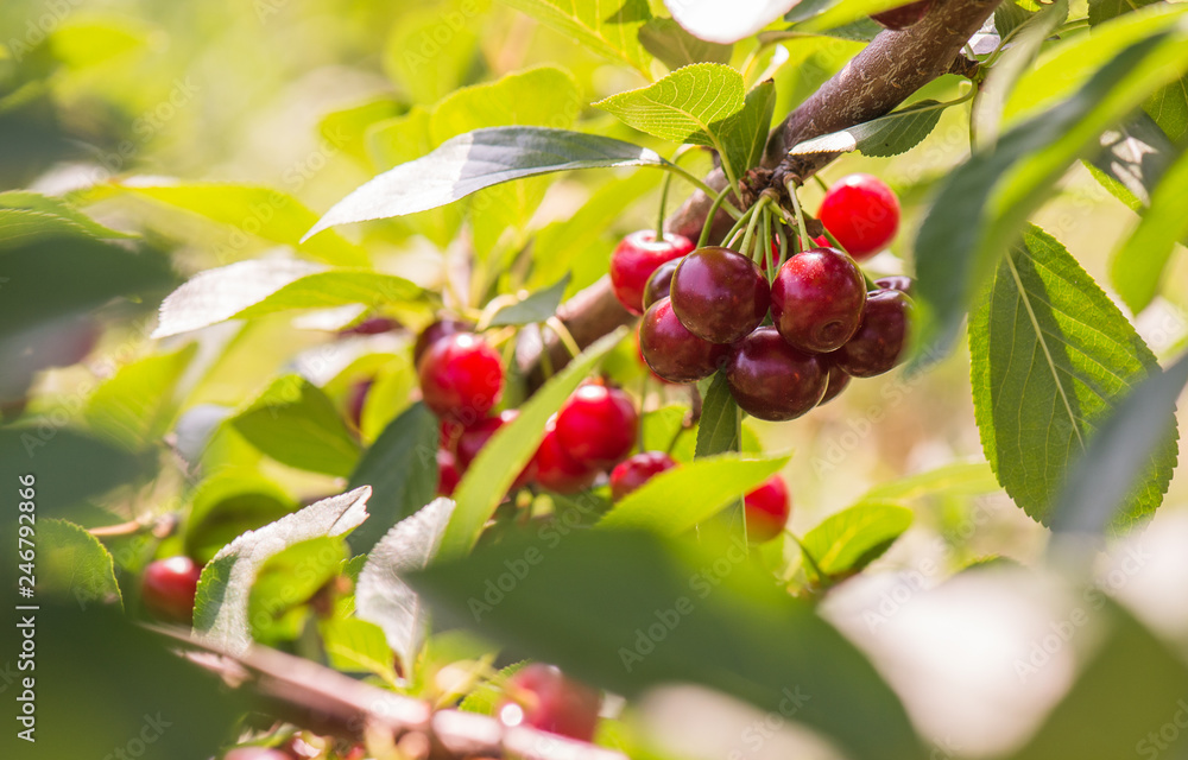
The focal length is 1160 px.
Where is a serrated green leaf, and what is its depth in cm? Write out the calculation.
Location: (1053, 374)
Edge pixels: (1031, 227), (1048, 521)
Size in pixels = √((1048 - 1031)² + (521 - 227)²) = 294 px
True size ≈ 5.9 cm
Depth = focal length × true size / size in pixels = 1160 × 5.9 / 294 = 23.3 cm
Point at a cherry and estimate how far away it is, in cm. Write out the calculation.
Location: (817, 299)
Edge pixels: (806, 350), (831, 248)
Size in pixels = √((831 - 806)² + (350 - 248)²) = 105 px
True size ≈ 1.9 cm
Depth = focal length × true size / size in pixels = 1160 × 1.9 / 105 = 21.0 cm
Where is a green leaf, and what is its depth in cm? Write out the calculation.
Location: (480, 170)
Edge pixels: (305, 234), (658, 156)
Size in pixels = √((658 - 305)² + (234 - 156)²) = 362 px
True size ≈ 7.1 cm
Depth = focal length × true size / size in pixels = 1160 × 7.1 / 362 = 22.8 cm
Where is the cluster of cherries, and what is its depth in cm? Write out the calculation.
Location: (796, 301)
Edge pixels: (639, 327), (908, 291)
Size in pixels = √((908 - 639)² + (327 - 291)²) = 271 px
True size ≈ 5.2 cm
Depth = focal length × true size / size in pixels = 1160 × 5.2 / 271 = 22.3 cm
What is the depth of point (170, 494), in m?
0.307
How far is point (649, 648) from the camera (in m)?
0.147
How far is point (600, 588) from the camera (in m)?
0.146
